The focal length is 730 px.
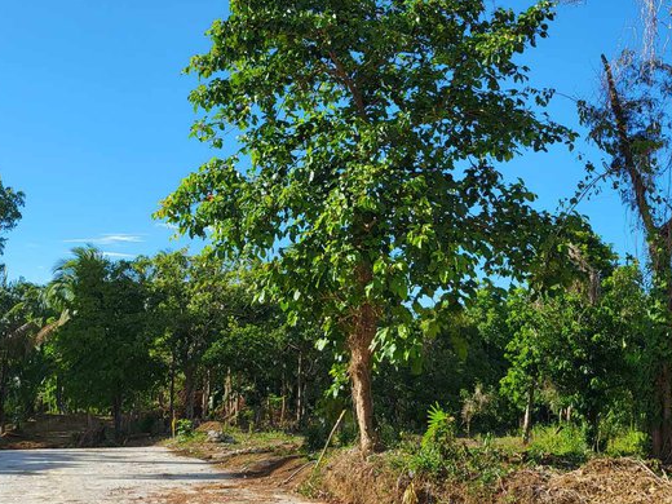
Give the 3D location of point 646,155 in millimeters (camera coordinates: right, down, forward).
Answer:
(5066, -1567, 11576)

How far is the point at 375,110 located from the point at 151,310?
73.3 ft

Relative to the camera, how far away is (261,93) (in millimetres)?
11439

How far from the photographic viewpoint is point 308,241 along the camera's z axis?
1050 cm

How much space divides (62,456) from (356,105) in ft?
48.6

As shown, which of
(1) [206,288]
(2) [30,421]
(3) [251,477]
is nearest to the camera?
(3) [251,477]

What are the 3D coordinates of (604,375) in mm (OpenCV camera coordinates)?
(5748, 2648, 15457)

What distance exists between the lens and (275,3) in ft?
35.8

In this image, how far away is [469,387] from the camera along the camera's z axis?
33.6m

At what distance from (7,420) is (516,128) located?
44820 mm

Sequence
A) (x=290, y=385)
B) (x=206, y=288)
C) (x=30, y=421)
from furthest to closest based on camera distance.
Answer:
(x=30, y=421)
(x=290, y=385)
(x=206, y=288)

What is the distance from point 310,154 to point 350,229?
130 cm

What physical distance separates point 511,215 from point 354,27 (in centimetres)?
372

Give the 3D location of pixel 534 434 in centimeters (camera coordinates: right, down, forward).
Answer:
(629, 579, 2306)

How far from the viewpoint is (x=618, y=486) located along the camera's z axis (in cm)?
765

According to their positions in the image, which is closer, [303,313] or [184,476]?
[303,313]

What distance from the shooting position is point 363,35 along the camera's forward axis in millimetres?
10942

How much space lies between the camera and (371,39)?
10.6 metres

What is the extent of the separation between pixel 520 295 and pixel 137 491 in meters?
9.97

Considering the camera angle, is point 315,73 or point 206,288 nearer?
point 315,73

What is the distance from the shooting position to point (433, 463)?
30.2ft

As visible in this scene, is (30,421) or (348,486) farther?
(30,421)

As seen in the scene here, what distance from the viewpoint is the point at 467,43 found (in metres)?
10.7
